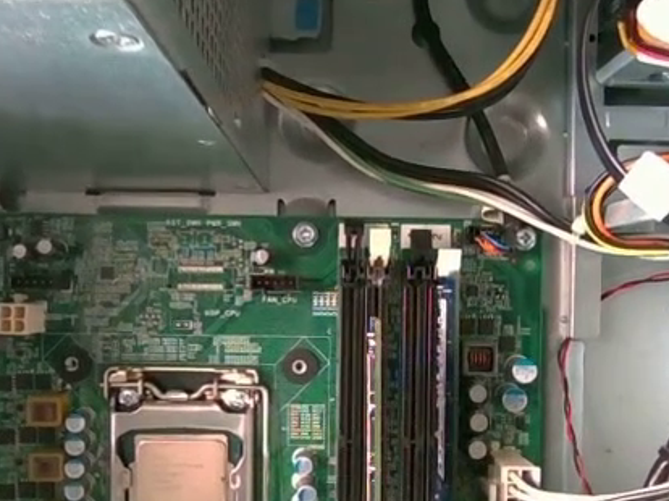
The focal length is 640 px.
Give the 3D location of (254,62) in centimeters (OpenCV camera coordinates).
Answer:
(-2.2, -5.2, 18.0)

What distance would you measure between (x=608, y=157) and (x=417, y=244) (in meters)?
0.062

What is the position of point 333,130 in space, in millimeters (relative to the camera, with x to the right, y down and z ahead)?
(0, -37, 203)

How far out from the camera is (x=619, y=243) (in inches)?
7.51

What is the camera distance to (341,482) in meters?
0.196

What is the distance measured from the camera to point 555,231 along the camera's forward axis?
0.201 meters

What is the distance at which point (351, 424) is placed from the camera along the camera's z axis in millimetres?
198

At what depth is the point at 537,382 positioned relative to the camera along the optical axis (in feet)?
0.673

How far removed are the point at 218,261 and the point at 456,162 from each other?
8.7cm

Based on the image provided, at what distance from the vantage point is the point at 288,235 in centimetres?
21.2

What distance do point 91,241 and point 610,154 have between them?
15.8 centimetres

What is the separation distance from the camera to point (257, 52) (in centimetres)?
18.9

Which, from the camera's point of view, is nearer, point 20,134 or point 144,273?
point 20,134

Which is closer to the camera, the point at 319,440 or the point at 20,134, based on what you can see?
the point at 20,134

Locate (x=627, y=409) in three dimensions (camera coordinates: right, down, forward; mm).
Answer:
(104, 56, 222)

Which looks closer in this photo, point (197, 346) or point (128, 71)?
point (128, 71)

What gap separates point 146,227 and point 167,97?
0.360 ft

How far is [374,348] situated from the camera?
196 mm

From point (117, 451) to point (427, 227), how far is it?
124mm

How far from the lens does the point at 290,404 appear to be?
0.207m

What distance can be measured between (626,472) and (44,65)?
0.220 meters

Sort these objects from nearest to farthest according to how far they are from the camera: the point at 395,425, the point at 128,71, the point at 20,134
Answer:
the point at 128,71 → the point at 20,134 → the point at 395,425

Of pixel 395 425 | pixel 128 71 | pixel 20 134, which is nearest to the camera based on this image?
pixel 128 71
